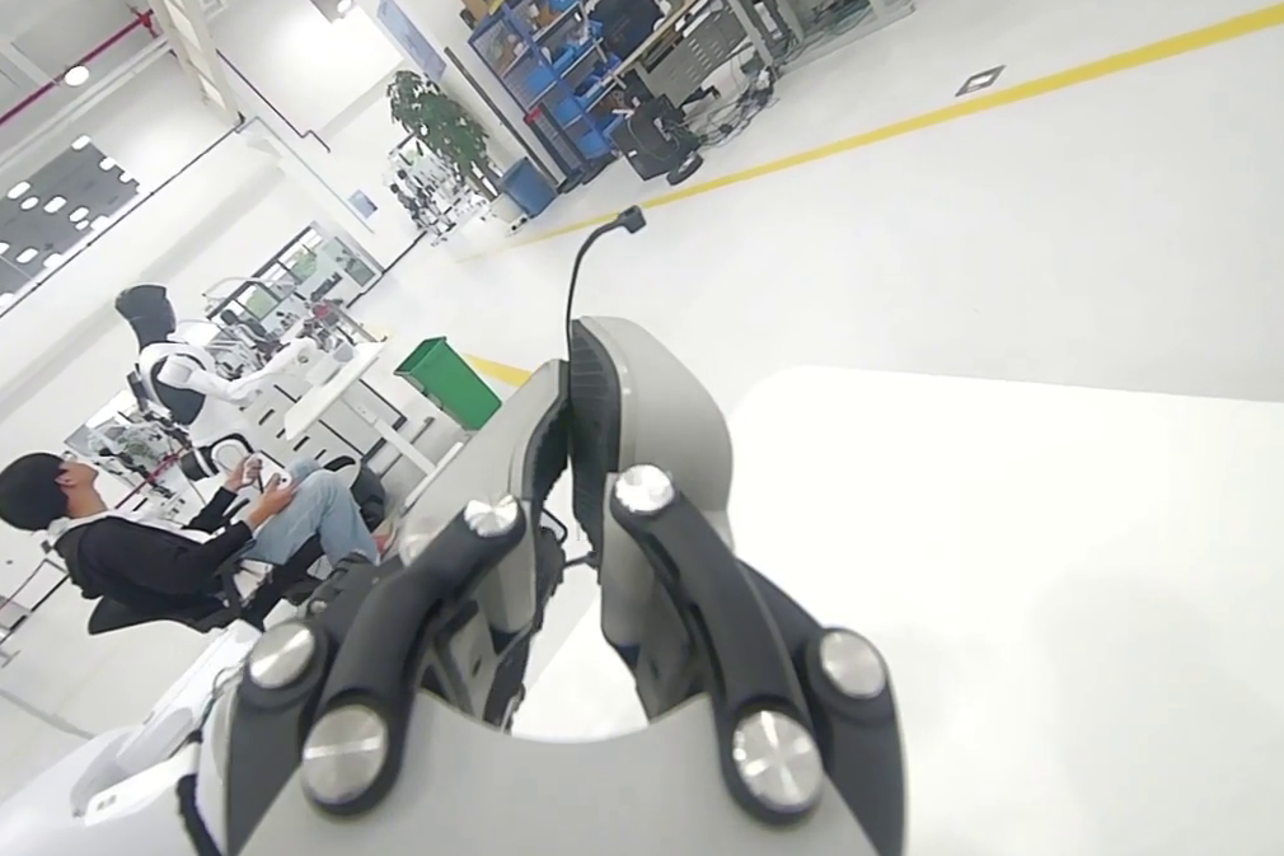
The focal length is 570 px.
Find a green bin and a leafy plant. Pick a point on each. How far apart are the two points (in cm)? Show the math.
Green bin: pixel (435, 368), depth ≈ 257.7 cm
Leafy plant: pixel (418, 106), depth ≈ 524.5 cm
Gap across the image ≈ 249.2 cm
Depth gap = 524.5 - 257.7 = 266.8 cm
Distance = √(gap across the image² + depth gap²) = √(249.2² + 266.8²) = 365.1 cm
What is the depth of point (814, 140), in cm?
256.0
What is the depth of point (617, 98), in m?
4.42
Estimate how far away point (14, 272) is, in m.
5.21
